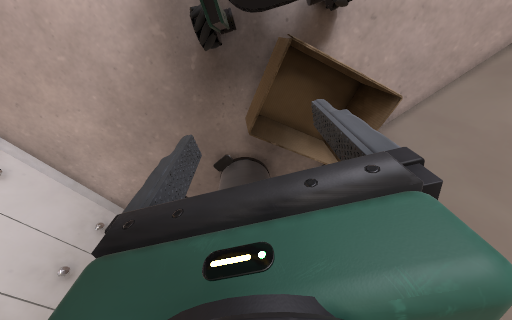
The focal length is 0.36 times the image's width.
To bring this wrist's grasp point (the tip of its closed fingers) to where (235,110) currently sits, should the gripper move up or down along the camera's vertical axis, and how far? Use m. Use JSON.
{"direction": "up", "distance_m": 0.178}

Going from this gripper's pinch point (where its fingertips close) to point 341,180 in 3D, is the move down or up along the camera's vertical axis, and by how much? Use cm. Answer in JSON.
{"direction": "down", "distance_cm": 3.5}

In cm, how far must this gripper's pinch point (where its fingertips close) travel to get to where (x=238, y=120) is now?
67.8

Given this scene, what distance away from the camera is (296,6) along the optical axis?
0.647m

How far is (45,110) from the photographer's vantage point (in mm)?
797

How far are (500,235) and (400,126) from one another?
48.8cm

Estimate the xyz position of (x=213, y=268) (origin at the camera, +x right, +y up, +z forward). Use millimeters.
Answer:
(-11, -27, 50)

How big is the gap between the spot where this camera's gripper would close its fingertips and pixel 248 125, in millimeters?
461

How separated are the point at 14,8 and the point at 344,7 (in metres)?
1.063

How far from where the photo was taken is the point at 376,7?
655mm

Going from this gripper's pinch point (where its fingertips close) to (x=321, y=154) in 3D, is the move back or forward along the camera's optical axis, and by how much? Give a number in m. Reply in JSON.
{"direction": "forward", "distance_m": 0.550}

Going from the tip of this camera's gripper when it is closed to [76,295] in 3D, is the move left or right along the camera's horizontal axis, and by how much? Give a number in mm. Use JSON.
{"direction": "left", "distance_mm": 47}

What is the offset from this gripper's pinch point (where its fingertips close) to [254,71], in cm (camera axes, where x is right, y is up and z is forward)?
(-0.3, 30.6, 56.1)

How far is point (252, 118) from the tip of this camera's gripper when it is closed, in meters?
0.441

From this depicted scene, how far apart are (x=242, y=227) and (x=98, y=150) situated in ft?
3.610

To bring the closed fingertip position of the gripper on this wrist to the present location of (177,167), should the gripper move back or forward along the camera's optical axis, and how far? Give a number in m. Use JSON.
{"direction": "back", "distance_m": 0.041}

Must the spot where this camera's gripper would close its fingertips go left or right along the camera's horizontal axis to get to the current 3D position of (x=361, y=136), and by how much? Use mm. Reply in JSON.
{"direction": "right", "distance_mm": 58}

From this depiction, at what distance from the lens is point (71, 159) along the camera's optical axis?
916 mm

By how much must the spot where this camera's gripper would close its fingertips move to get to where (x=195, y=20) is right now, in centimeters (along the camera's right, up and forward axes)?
(-17.9, 39.1, 40.9)

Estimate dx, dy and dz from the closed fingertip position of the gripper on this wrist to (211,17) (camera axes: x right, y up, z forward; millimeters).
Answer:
(-103, 311, 285)
